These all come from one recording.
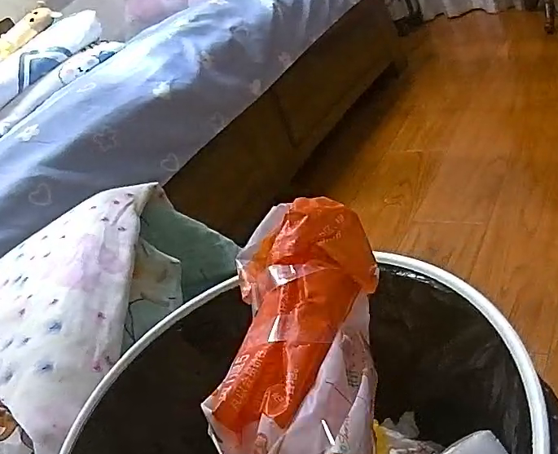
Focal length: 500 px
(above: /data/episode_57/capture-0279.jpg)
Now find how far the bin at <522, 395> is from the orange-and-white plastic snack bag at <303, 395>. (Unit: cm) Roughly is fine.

8

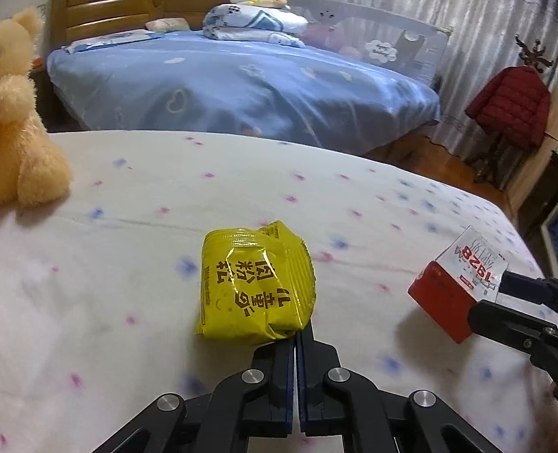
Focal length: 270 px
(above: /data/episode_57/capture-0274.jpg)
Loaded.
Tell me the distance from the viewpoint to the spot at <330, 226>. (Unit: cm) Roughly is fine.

22

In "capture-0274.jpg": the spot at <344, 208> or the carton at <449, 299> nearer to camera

carton at <449, 299>

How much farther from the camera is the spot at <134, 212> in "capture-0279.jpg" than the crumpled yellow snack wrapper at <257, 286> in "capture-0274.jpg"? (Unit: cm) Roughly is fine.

29

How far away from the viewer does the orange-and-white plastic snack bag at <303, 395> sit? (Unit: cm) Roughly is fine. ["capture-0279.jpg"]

11

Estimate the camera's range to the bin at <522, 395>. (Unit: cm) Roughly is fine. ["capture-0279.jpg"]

14

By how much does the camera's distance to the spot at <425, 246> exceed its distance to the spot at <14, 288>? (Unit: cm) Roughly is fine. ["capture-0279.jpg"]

60

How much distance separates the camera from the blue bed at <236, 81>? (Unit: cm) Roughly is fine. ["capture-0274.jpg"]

38

